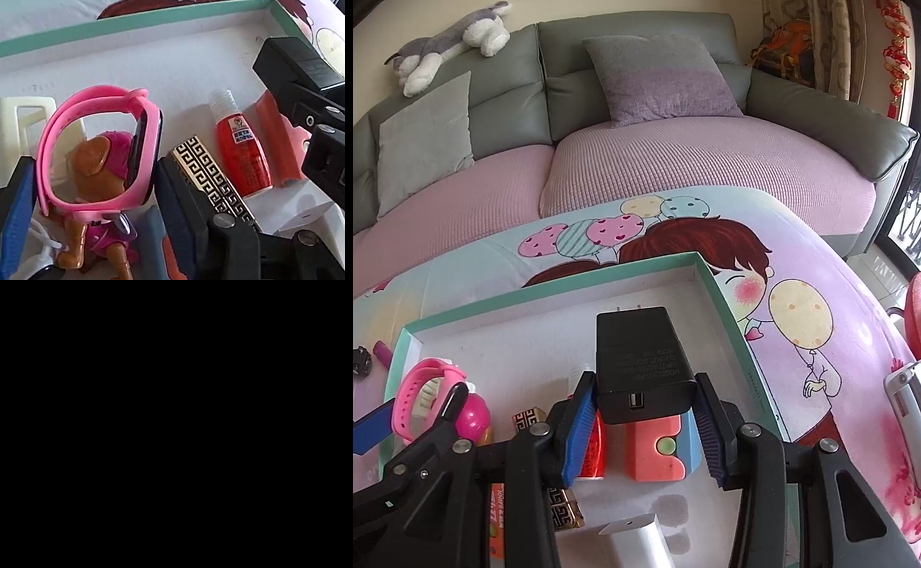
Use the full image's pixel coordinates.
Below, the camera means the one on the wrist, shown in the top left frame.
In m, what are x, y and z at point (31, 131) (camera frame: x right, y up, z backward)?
(-0.073, 0.003, -0.144)

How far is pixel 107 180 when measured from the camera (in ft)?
0.451

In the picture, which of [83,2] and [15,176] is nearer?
[15,176]

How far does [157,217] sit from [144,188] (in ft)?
0.141

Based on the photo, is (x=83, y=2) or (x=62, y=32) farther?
(x=83, y=2)

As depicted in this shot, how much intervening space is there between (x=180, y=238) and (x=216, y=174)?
0.088 m

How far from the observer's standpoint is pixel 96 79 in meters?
0.197

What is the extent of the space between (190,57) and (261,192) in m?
0.113

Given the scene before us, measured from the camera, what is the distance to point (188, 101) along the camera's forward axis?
209 mm

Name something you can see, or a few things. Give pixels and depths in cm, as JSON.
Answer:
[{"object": "pink watch", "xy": [95, 148], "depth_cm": 13.9}]

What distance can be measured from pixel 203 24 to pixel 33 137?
160 millimetres

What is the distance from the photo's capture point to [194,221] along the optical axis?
88mm

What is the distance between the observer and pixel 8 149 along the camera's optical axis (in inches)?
5.29

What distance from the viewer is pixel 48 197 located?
107 millimetres

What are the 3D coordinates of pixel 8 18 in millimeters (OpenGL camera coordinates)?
(-133, 99, -204)

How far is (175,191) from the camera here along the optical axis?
0.101 m

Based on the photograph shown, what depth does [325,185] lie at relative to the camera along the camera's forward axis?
95 mm

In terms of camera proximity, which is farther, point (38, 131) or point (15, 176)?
point (38, 131)
